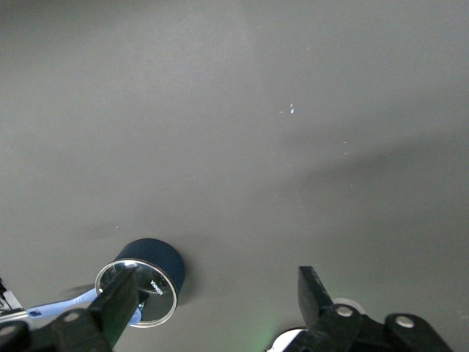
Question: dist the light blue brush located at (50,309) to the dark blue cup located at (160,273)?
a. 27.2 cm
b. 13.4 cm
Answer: a. 27.2 cm

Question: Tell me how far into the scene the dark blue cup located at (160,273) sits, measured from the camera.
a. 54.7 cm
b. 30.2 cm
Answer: a. 54.7 cm

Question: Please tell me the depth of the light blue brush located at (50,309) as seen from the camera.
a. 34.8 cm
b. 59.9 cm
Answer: b. 59.9 cm

